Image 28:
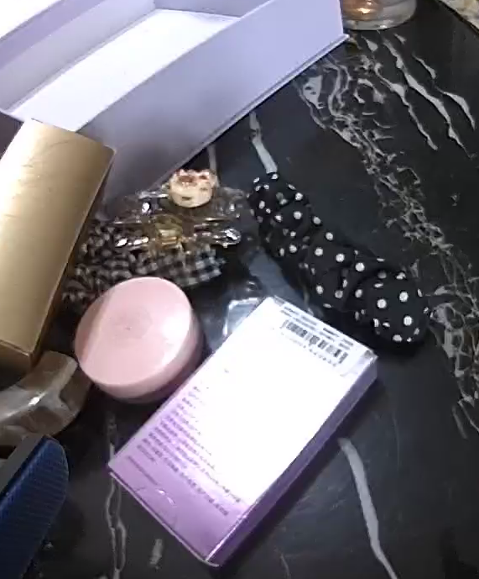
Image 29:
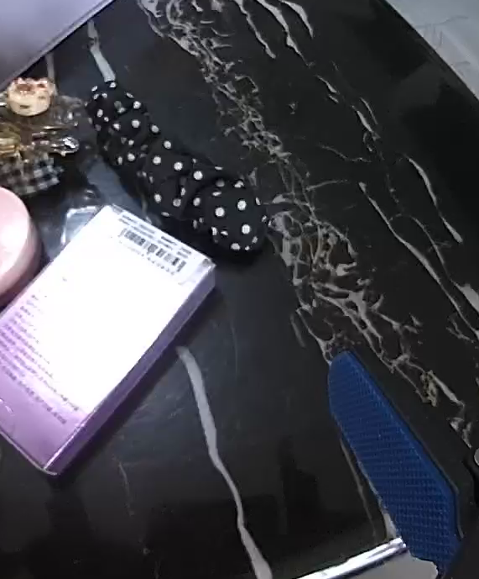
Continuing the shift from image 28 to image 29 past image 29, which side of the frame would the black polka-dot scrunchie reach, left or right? left
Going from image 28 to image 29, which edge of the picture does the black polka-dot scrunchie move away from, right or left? right
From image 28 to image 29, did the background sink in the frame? no
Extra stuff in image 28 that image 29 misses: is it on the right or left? left
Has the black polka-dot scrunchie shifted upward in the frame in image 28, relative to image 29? no
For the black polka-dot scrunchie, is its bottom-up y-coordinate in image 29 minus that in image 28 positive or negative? positive
